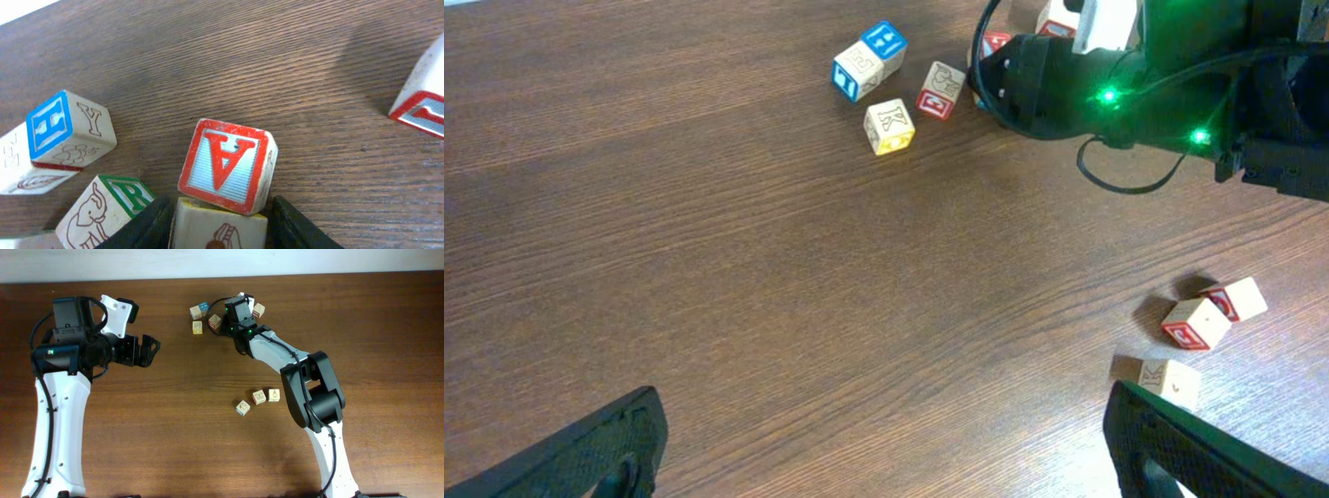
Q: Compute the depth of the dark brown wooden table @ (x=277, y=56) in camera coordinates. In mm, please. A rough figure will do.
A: ~125 mm
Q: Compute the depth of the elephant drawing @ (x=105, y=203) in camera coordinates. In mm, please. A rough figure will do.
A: ~95 mm
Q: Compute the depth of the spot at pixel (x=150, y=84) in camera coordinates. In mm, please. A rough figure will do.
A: ~148 mm
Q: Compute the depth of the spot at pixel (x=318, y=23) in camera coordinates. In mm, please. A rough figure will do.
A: ~123 mm
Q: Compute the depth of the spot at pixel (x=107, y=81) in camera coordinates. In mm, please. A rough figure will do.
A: ~162 mm
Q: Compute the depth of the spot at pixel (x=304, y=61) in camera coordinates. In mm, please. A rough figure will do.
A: ~119 mm
